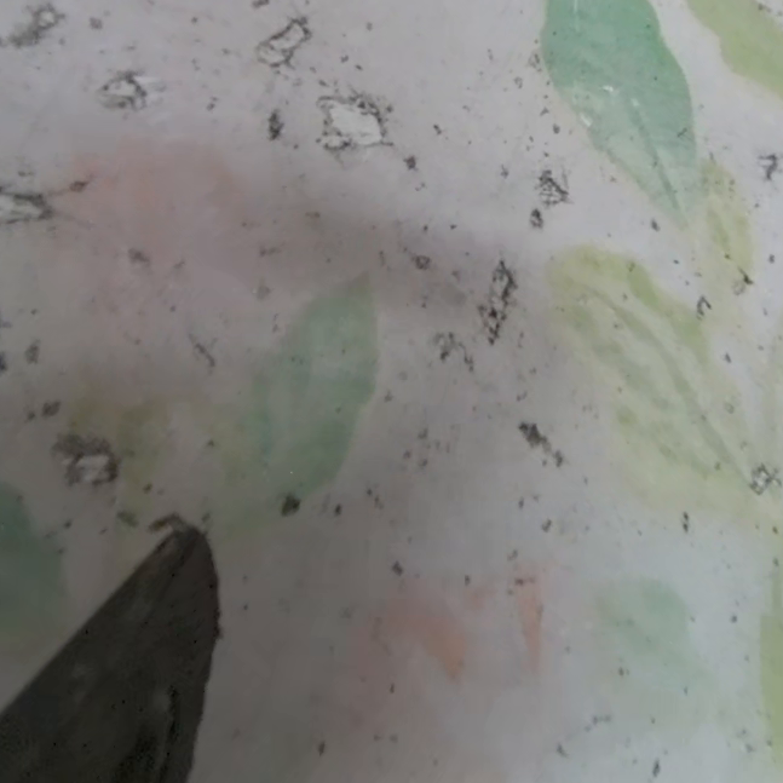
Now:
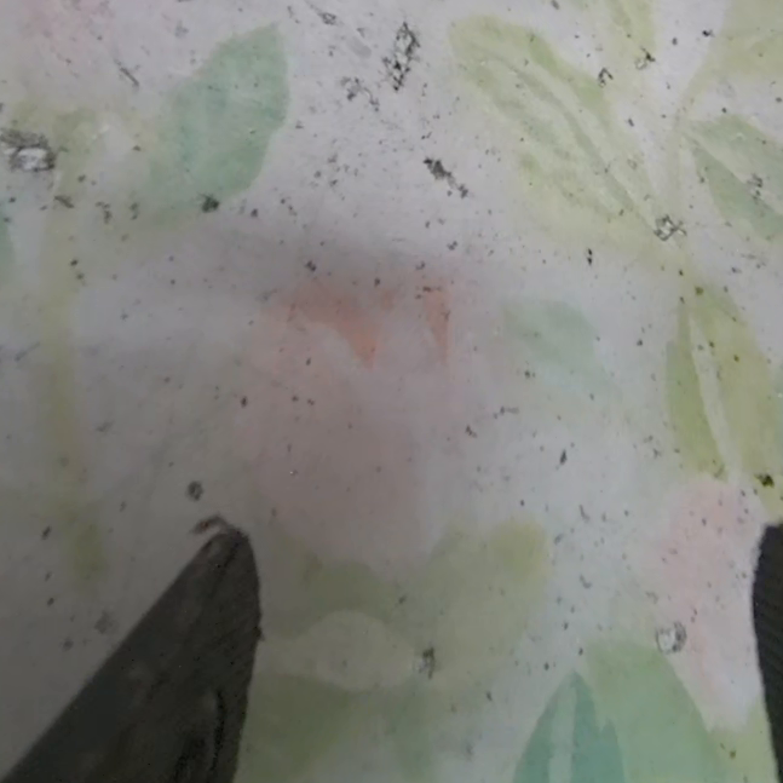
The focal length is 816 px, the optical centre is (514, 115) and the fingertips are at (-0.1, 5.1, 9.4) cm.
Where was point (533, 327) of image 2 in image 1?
[627, 614]
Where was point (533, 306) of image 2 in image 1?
[627, 589]
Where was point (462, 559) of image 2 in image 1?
out of view
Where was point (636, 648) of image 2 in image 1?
out of view
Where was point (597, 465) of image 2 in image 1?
[690, 772]
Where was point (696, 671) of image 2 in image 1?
out of view
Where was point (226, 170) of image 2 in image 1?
[309, 460]
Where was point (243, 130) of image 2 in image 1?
[328, 408]
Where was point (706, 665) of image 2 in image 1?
out of view
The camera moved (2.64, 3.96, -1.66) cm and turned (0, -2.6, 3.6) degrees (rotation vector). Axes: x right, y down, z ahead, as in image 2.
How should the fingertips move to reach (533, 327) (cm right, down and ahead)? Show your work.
In image 1: (627, 614)
Lens distortion: small
Without the rotation = (627, 614) rotated by (0, 2.6, -3.6) degrees = (696, 609)
Shift in y = 609 − 327 = 282 px
Pixels from centre = 609 − 115 = 494 px
Depth = (focal length × move down − pixels from centre × move ahead) / shift = (816 × 3.96 − 494 × (-1.66)) / 282 = (3231.36 − (-820.04)) / 282 = 4051.4 / 282 = 14.4 cm
Right of the camera ≈ 0.3 cm
Down from the camera ≈ 3.5 cm
Offset = (right, down, depth) − fingertips = (0.3, 3.5, 14.4) − (-0.1, 5.1, 9.4) = (0.4, -1.6, 5.0) cm
Between the fingers? no
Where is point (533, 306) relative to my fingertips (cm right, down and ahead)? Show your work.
In image 1: (627, 589)
Lens distortion: small
Without the rotation = (627, 589) rotated by (0, 2.6, -3.6) degrees = (695, 584)
Shift in y = 584 − 306 = 278 px
Pixels from centre = 584 − 115 = 469 px
Depth = (focal length × move down − pixels from centre × move ahead) / shift = (816 × 3.96 − 469 × (-1.66)) / 278 = (3231.36 − (-778.54)) / 278 = 4009.9 / 278 = 14.4 cm
Right of the camera ≈ 0.3 cm
Down from the camera ≈ 3.2 cm
Offset = (right, down, depth) − fingertips = (0.3, 3.2, 14.4) − (-0.1, 5.1, 9.4) = (0.4, -1.9, 5.0) cm
Between the fingers? no
